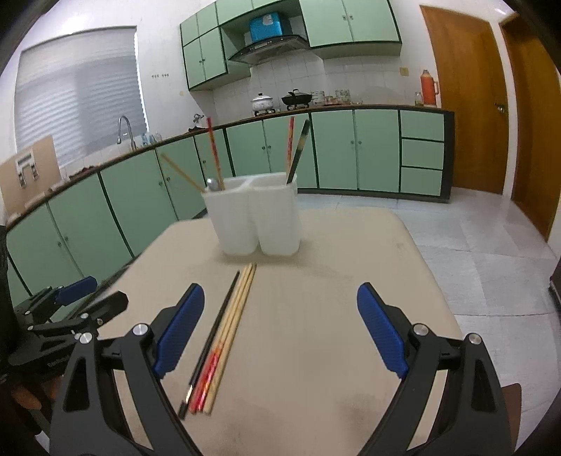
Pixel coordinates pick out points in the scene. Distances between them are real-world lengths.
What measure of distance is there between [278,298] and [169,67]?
2735 millimetres

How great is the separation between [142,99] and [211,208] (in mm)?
2210

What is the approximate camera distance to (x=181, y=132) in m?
2.10

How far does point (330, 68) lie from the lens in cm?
169.8

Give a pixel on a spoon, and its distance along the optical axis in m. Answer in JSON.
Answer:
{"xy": [212, 184], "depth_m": 0.359}

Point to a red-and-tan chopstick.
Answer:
(290, 143)

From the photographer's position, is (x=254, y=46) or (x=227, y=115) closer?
(x=254, y=46)

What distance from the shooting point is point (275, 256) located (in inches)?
14.17

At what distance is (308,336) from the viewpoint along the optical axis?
0.716 ft

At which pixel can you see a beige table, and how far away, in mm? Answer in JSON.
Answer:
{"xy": [333, 315], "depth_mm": 237}

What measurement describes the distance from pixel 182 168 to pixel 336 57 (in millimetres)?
1828

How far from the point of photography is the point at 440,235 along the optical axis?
1103 millimetres

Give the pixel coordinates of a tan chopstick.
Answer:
[180,172]

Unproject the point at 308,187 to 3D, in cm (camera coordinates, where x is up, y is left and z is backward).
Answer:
(39.0, -25.1, -197.0)

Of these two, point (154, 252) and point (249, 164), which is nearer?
point (154, 252)

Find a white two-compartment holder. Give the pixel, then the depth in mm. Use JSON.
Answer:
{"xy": [257, 218], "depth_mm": 331}

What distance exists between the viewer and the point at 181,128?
208.4 cm

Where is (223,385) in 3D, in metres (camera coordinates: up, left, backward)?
(-0.160, 0.059, -0.173)

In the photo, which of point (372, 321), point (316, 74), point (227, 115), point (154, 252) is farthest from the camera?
point (227, 115)

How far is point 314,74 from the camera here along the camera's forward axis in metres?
1.80

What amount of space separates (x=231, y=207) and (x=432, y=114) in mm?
1666

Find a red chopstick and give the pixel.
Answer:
(215, 154)

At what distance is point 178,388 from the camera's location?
0.544 feet
